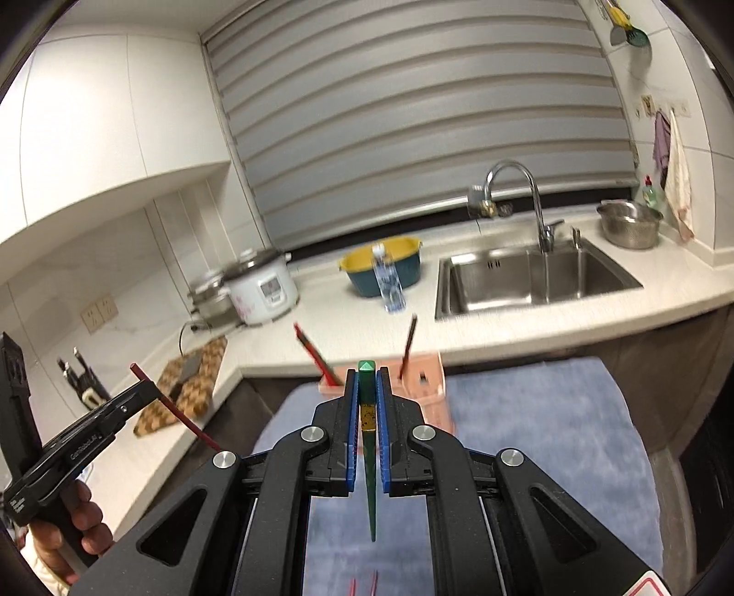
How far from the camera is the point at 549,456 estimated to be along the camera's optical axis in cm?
30.6

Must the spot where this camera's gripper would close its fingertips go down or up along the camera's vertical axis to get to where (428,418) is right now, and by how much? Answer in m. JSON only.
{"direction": "down", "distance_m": 0.123}

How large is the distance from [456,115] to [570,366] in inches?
34.83

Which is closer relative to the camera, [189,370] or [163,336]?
[189,370]

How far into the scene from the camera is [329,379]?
17.58 inches

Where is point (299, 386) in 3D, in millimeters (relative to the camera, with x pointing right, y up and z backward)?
(-186, -210, -731)

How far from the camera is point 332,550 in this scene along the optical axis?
0.28 m

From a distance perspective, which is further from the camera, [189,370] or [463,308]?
[463,308]

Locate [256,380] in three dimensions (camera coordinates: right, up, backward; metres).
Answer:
(-0.338, -0.218, -0.788)

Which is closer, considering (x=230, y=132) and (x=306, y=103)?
(x=306, y=103)

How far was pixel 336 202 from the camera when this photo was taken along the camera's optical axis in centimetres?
108.7

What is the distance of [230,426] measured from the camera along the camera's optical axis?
0.69 meters

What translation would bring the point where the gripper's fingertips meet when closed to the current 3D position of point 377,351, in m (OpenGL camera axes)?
(0.018, -0.059, -0.495)

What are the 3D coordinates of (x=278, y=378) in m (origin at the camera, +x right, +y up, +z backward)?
(-0.251, -0.194, -0.742)

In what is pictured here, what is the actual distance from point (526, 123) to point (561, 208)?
0.37 metres

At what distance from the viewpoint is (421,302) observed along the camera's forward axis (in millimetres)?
757

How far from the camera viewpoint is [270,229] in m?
1.22

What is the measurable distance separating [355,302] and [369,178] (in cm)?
49.6

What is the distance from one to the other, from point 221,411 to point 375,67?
126.1 centimetres

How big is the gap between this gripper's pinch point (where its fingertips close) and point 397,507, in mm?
321

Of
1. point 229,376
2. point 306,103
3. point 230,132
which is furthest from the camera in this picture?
point 230,132

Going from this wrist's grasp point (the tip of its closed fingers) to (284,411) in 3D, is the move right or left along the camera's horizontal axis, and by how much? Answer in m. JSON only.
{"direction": "left", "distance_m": 0.201}

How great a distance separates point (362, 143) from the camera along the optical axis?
943mm

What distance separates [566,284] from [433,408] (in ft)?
2.62

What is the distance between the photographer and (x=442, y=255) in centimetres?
102.8

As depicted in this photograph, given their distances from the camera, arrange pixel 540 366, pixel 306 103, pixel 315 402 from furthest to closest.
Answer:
pixel 306 103, pixel 315 402, pixel 540 366

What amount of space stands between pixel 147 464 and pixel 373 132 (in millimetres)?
1252
